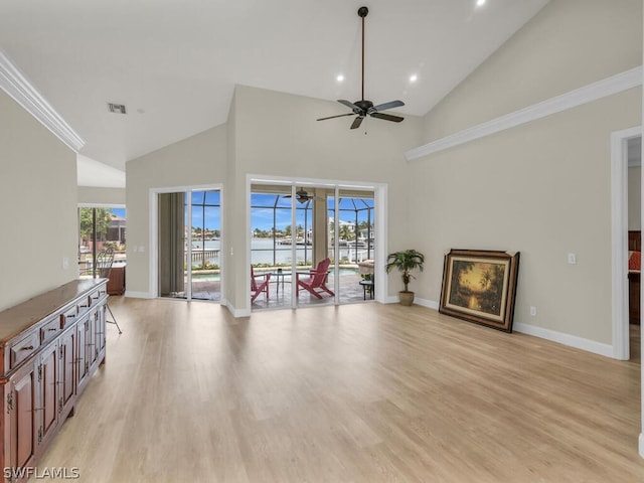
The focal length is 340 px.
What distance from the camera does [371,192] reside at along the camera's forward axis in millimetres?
7391

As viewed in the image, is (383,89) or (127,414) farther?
(383,89)

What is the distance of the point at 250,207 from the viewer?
6168 millimetres

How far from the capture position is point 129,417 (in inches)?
106

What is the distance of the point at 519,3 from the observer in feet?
16.2

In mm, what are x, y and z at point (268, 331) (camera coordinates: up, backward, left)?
(-1365, -5160, 816)

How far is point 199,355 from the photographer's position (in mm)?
4125

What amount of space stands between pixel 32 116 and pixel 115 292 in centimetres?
607

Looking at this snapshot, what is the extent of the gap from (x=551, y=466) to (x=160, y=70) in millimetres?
6158

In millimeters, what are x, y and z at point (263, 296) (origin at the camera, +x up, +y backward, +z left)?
(-1156, -7180, 1241)

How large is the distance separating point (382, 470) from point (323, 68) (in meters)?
5.66

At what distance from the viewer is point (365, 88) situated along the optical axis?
6422 millimetres

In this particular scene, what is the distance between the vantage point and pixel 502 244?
5.46 m

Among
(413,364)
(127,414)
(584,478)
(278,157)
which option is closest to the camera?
(584,478)

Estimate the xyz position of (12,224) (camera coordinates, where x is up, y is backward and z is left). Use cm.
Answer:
(14, -289, 262)

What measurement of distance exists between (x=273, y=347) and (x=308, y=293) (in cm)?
304

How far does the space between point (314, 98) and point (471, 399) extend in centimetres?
567

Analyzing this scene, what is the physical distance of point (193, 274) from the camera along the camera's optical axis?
751cm

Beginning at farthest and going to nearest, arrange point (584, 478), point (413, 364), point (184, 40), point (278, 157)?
point (278, 157) > point (184, 40) > point (413, 364) > point (584, 478)

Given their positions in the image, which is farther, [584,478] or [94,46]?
[94,46]

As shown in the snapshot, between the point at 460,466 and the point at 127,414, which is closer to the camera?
the point at 460,466

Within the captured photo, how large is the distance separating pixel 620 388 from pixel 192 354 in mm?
4482

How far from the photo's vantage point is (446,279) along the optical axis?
6.35 meters
